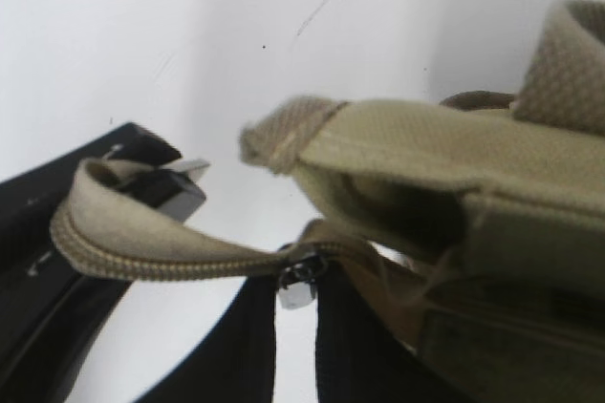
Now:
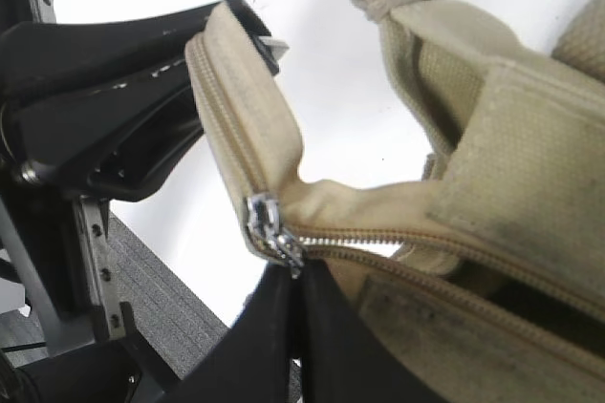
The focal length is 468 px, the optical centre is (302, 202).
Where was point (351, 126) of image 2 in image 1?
[261, 220]
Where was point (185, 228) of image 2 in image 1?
[100, 390]
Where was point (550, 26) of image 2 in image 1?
[430, 71]
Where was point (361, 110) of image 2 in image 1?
[267, 200]
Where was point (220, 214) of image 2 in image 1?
[138, 361]
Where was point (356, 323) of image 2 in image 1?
on the gripper
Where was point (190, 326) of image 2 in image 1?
out of view
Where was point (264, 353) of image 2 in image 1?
on the gripper
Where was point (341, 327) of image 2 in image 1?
on the gripper
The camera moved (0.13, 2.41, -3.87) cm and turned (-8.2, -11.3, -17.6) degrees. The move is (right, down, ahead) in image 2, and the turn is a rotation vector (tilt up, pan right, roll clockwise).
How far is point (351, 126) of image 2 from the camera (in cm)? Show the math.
Match in image 1: (261, 220)
Lens distortion: small
Without the rotation = (261, 220) rotated by (8.2, 11.3, 17.6) degrees = (359, 154)
Shift in y = 154 − 126 = 28 px
Pixels from centre = 154 − 202 = -48 px
Depth = (focal length × move down − pixels from centre × move ahead) ÷ shift = (468 × 2.41 − (-48) × (-3.87)) ÷ 28 = (1127.88 − 185.76) ÷ 28 = 942.12 ÷ 28 = 33.6 cm
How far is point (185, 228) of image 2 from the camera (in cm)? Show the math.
Match in image 1: (100, 390)
Lens distortion: small
Without the rotation = (100, 390) rotated by (8.2, 11.3, 17.6) degrees = (174, 258)
Shift in y = 258 − 228 = 30 px
Pixels from centre = 258 − 202 = 56 px
Depth = (focal length × move down − pixels from centre × move ahead) ÷ shift = (468 × 2.41 − 56 × (-3.87)) ÷ 30 = (1127.88 − (-216.72)) ÷ 30 = 1344.6 ÷ 30 = 44.8 cm
